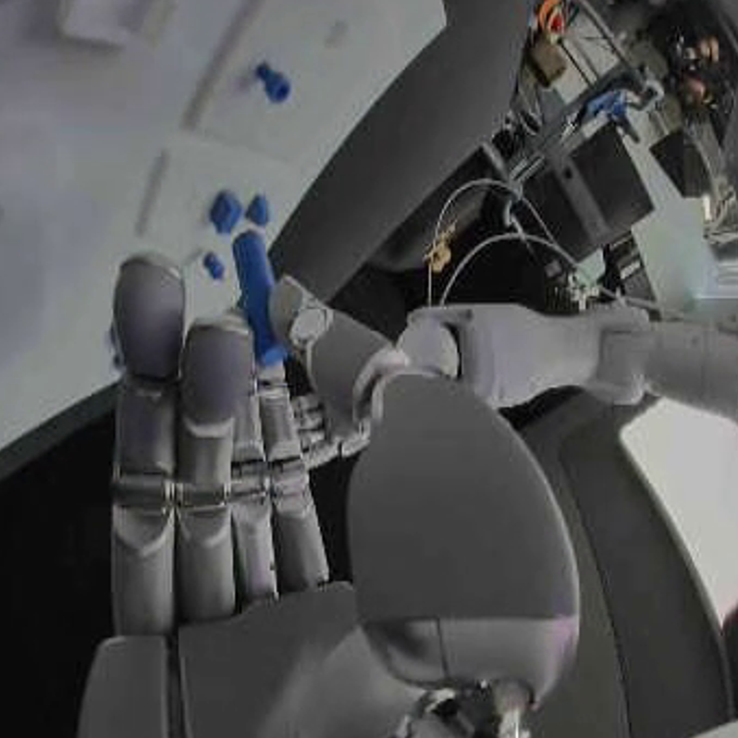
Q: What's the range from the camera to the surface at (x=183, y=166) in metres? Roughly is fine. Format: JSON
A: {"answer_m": 0.14}
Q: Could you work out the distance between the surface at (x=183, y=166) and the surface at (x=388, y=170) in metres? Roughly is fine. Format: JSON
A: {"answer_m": 0.31}
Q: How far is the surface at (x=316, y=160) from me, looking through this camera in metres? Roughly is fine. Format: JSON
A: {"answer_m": 0.25}
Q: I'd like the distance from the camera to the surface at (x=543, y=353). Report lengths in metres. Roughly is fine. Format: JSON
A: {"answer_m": 0.33}
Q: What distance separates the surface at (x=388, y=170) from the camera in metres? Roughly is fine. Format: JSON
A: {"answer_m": 0.38}
